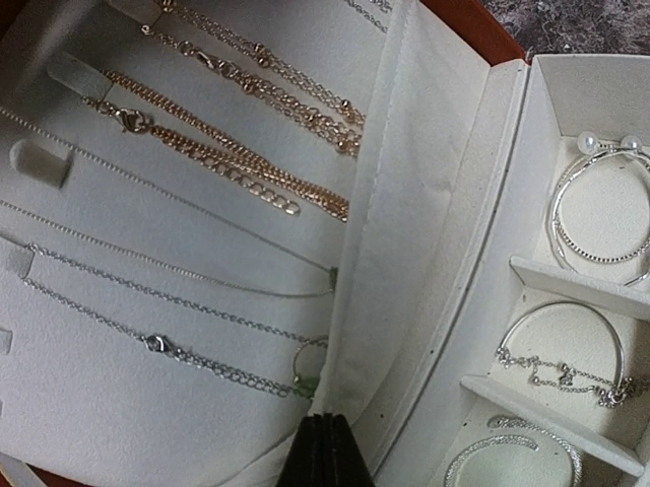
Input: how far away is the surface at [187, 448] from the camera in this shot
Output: 9.5cm
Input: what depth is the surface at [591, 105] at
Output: 11.3cm
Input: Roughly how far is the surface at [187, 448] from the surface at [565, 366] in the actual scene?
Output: 14.7cm
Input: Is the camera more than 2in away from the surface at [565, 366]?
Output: Yes
